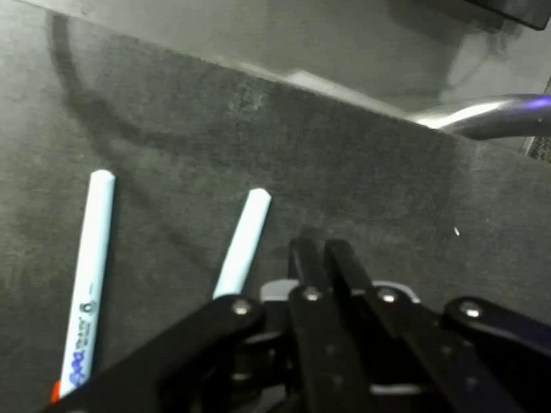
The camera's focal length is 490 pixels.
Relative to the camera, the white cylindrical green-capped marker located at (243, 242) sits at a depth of 17.5 cm.
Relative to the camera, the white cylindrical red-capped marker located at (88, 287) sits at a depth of 17.0 cm.
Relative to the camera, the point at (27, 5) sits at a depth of 15.4 cm.
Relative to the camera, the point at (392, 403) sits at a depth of 9.2 cm.
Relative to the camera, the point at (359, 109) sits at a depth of 17.9 cm.
